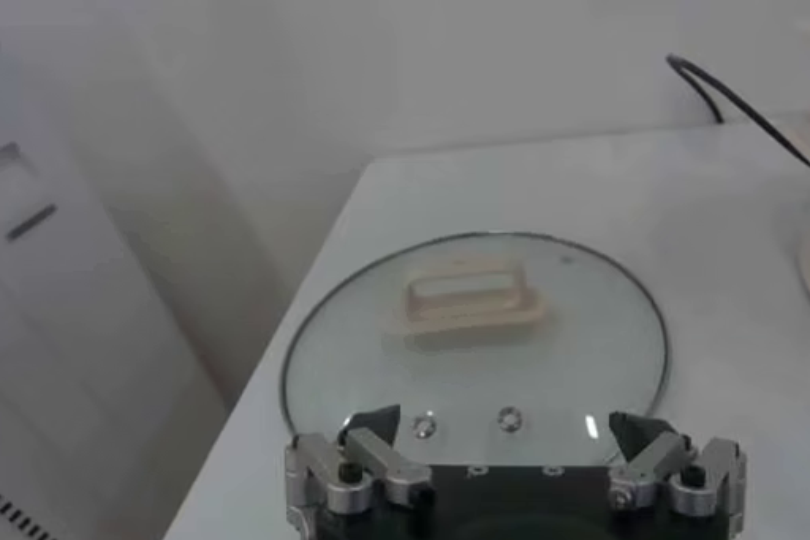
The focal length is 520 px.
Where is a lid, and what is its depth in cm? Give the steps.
Position in the image: (495, 330)
Opposite edges: (290, 349), (666, 349)
Apparent size = 666 - 290 = 376 px
Actual size ~ 28.0 cm
Distance from the camera = focal length * actual size / apparent size = 520 * 28.0 / 376 = 38.7 cm
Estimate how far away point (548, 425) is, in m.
0.320
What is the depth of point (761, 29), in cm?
59.0
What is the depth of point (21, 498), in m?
0.502
